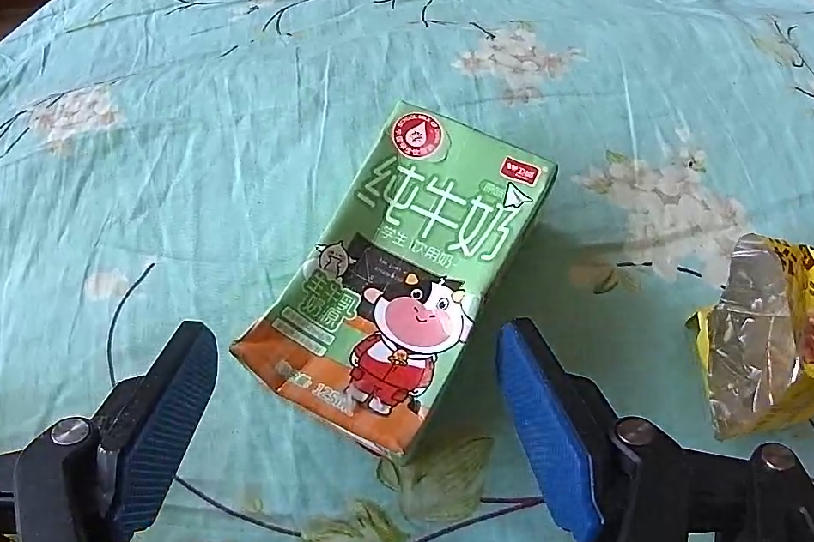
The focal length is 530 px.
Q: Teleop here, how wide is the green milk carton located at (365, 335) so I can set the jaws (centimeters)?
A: 4.1 centimeters
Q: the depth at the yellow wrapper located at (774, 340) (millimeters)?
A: 101 millimeters
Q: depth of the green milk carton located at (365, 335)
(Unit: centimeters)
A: 11.8 centimeters
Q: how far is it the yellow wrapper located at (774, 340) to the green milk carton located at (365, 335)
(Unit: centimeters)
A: 10.8 centimeters
